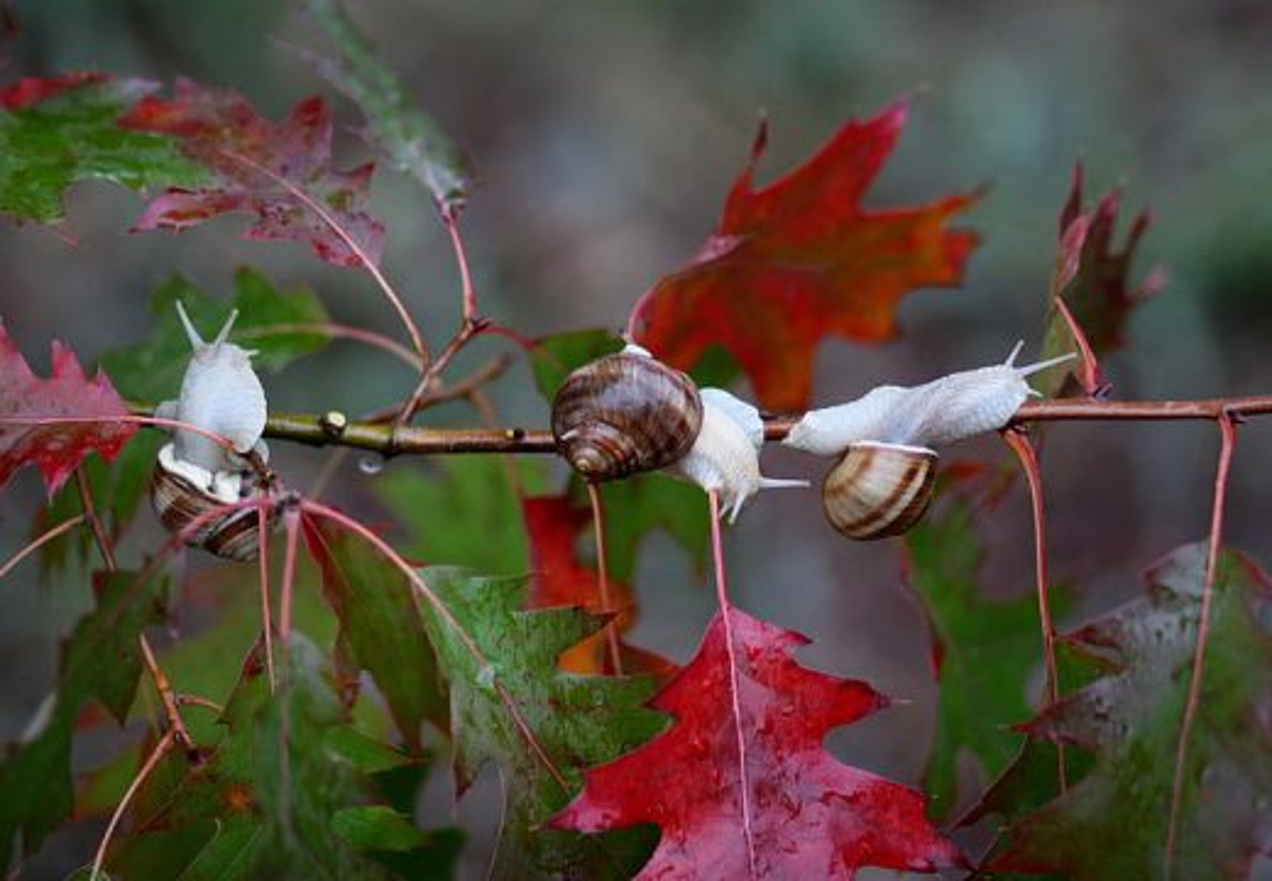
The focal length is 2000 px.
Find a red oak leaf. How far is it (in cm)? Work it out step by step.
Location: (803, 265)
Endpoints: (659, 356), (969, 194)
Span in the image = sqrt((969 - 659)^2 + (356 - 194)^2) = 350 px
Physical span: about 9.2 cm
Distance from the camera = focal length * physical span / span in the image = 2000 * 9.2 / 350 = 52.6 cm
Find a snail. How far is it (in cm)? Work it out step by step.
Location: (906, 441)
Endpoints: (823, 493), (1072, 356)
Span in the image = sqrt((1072 - 823)^2 + (493 - 356)^2) = 284 px
Physical span: about 6.2 cm
Distance from the camera = focal length * physical span / span in the image = 2000 * 6.2 / 284 = 43.7 cm
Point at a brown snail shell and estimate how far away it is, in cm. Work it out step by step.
Location: (624, 414)
Endpoints: (554, 431), (700, 400)
Span in the image = sqrt((700 - 554)^2 + (431 - 400)^2) = 149 px
Physical span: about 3.2 cm
Distance from the camera = focal length * physical span / span in the image = 2000 * 3.2 / 149 = 43.0 cm
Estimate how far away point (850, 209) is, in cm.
50.7
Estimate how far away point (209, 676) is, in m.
0.534
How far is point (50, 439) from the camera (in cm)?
40.3
